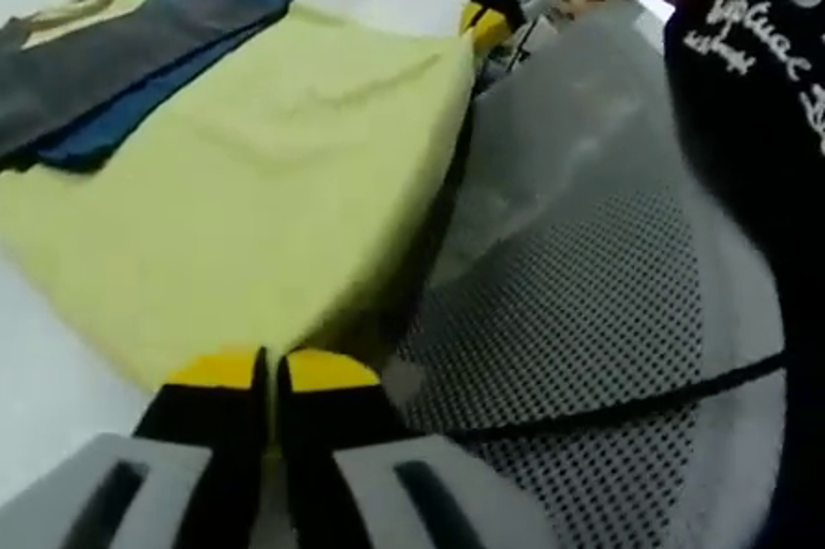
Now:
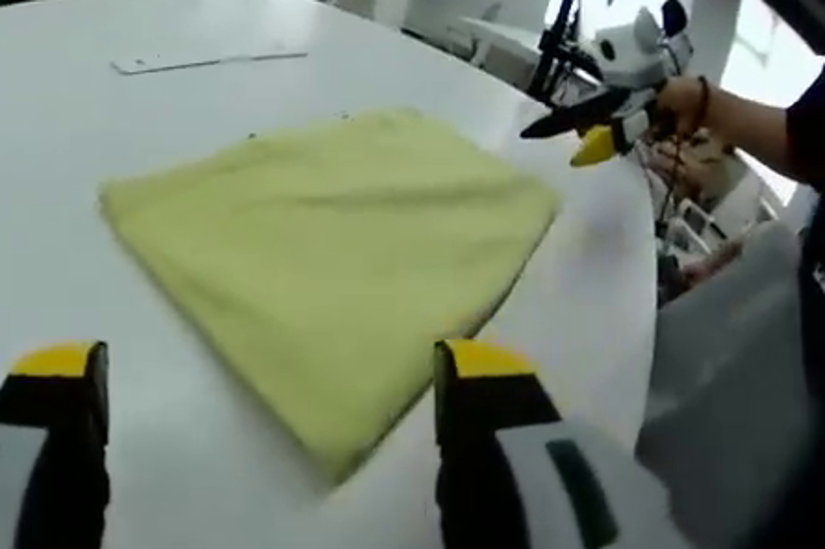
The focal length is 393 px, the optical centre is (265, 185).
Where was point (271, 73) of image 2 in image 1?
out of view
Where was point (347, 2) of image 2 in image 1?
out of view
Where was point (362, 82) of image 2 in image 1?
out of view
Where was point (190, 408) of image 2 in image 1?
out of view
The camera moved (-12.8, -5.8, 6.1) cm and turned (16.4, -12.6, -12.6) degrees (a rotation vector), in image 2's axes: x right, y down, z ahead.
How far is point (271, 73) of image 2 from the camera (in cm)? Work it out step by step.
Match in image 1: out of view, so can't triangulate
Estimated depth ~ 48.4 cm
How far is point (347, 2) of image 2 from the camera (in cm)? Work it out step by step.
Match in image 1: out of view, so can't triangulate
Estimated depth ~ 361.4 cm
